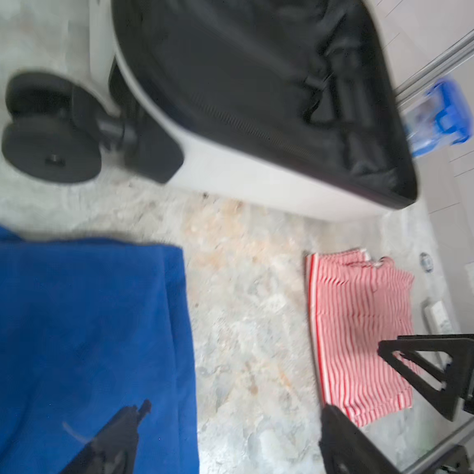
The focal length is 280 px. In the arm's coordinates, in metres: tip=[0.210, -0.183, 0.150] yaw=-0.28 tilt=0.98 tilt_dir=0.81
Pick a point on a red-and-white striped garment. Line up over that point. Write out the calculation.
Red-and-white striped garment: at (360, 291)
Spot straight below the gripper: (130, 397)
Offset right in the picture ≈ 0.316 m
Offset up in the picture ≈ 0.114 m
Picture right, in the arm's axes = (cos(yaw), sin(yaw)) = (cos(-0.28), sin(-0.28)) = (0.961, -0.276)
Picture up, in the arm's axes = (-sin(yaw), cos(yaw)) = (0.276, 0.961)
Move = offset right × picture right + offset up × picture up = 0.316 × (0.961, -0.276) + 0.114 × (0.276, 0.961) = (0.335, 0.022) m
Goal = tip + move = (0.210, -0.183) + (0.335, 0.022) = (0.545, -0.161) m
Length of the move = √(0.335² + 0.022²) = 0.336 m
Lined up to begin with (within 0.02 m)? 0.336 ≥ 0.02, so no
